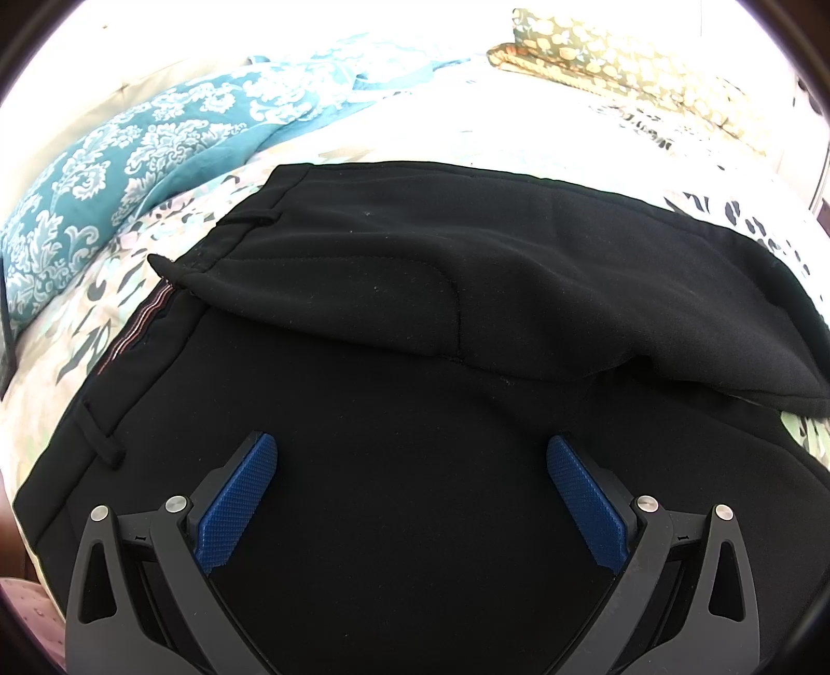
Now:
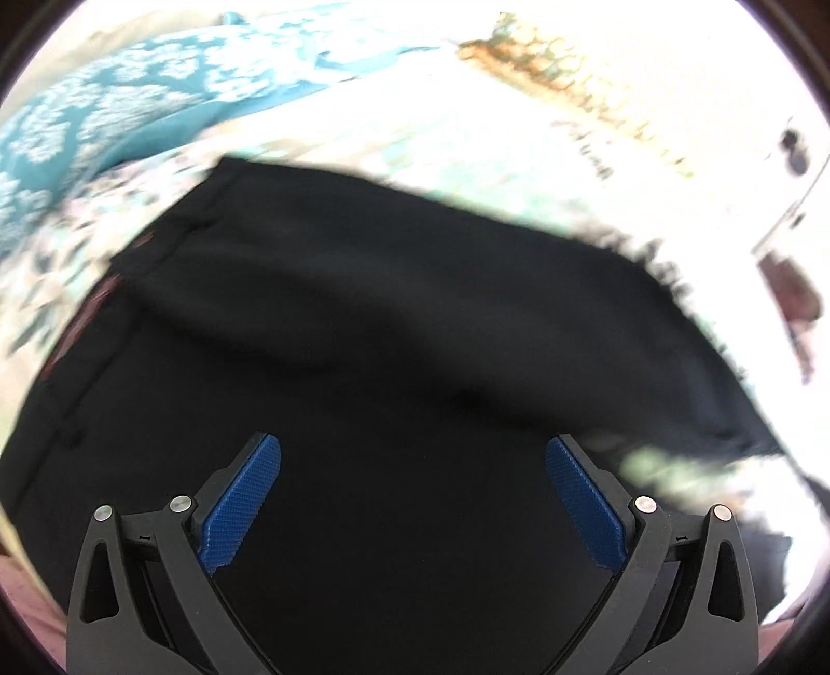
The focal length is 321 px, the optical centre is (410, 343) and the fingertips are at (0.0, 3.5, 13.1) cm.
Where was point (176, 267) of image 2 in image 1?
[236, 263]
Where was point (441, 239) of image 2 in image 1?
[537, 211]
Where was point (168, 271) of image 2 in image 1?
[227, 267]
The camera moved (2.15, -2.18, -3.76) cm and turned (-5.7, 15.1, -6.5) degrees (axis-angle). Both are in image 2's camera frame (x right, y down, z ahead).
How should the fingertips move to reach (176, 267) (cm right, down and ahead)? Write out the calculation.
In image 1: (236, 263)
Lens distortion: large, but it mostly cancels out here
Corrected for the turn = (236, 263) rotated by (5.7, -15.1, 6.5) degrees = (111, 177)
Shift in y = 177 - 267 = -90 px
Pixels from centre = 177 - 343 = -166 px
Depth = (focal length * move down - pixels from centre * move ahead) / shift = (321 * (-2.18) - (-166) * (-3.76)) / (-90) = (-699.78 - 624.16) / (-90) = -1323.94 / (-90) = 14.7 cm
Right of the camera ~ -13.7 cm
Down from the camera ~ -4.4 cm
Offset = (right, down, depth) - fingertips = (-13.7, -4.4, 14.7) - (0.0, 3.5, 13.1) = (-13.7, -7.9, 1.6) cm
Would closing now pinch that exact spot? no
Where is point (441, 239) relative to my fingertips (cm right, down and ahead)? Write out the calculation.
In image 1: (537, 211)
Lens distortion: too large to triangulate
Estimated depth ~ 23.2 cm
Right of the camera ~ 2.3 cm
Down from the camera ~ -7.9 cm
Offset = (right, down, depth) - fingertips = (2.3, -7.9, 23.2) - (0.0, 3.5, 13.1) = (2.3, -11.4, 10.1) cm
Would closing now pinch that exact spot? no
